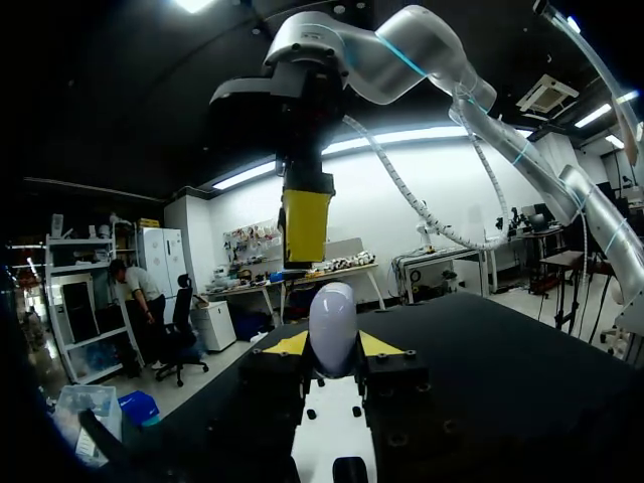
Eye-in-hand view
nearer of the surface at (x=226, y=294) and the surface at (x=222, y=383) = The surface at (x=222, y=383)
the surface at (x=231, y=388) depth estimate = 0.31 metres
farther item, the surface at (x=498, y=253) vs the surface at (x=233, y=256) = The surface at (x=233, y=256)
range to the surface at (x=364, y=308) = 2.99 metres
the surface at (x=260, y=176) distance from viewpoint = 3.39 metres
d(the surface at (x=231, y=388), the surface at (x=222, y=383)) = 0.04 metres
